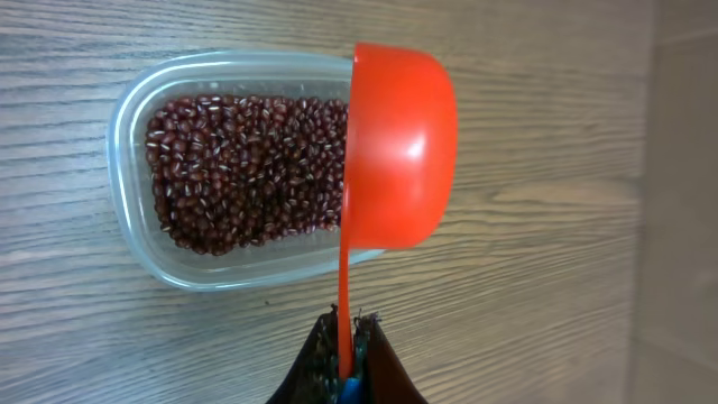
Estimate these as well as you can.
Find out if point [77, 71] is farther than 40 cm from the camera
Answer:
no
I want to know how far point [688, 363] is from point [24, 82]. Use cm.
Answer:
That's roughly 70.2 cm.
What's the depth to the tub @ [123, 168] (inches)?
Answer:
Its depth is about 6.3 in.
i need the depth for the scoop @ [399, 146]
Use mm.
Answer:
Looks like 94 mm.
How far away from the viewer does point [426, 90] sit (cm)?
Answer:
Around 9.9 cm.
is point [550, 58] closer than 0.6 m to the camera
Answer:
yes
